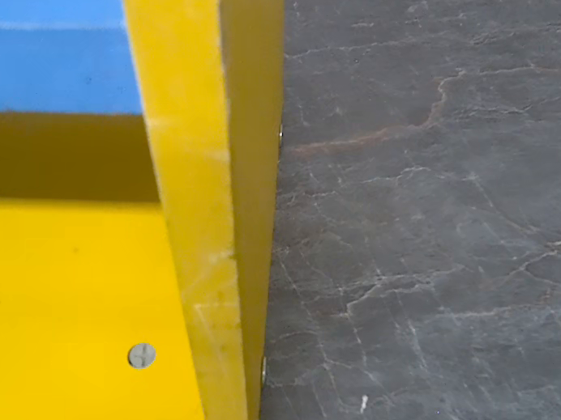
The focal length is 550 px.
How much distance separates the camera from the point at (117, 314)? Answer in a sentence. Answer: From the viewpoint of this photo, the point at (117, 314) is 199mm away.
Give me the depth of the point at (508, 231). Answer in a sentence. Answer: From the viewpoint of this photo, the point at (508, 231) is 244mm away.
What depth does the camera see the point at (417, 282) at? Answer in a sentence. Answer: From the viewpoint of this photo, the point at (417, 282) is 225mm away.
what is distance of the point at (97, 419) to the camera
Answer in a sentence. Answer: Along the camera's viewing axis, the point at (97, 419) is 170mm out.
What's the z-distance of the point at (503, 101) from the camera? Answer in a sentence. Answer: Along the camera's viewing axis, the point at (503, 101) is 309mm out.
